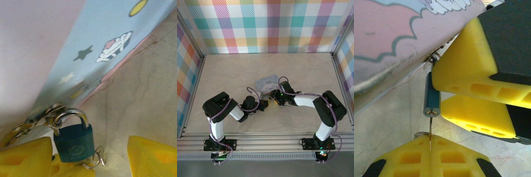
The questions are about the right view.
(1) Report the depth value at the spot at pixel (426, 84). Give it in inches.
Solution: 3.6 inches.
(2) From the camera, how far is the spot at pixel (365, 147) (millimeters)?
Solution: 84 millimeters.
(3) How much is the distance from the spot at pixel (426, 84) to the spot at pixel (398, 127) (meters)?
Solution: 0.042 meters.
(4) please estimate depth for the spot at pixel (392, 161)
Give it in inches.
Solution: 2.4 inches.
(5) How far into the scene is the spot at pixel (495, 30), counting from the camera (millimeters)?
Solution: 66 millimeters.
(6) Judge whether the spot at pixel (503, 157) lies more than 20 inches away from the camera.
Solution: No.
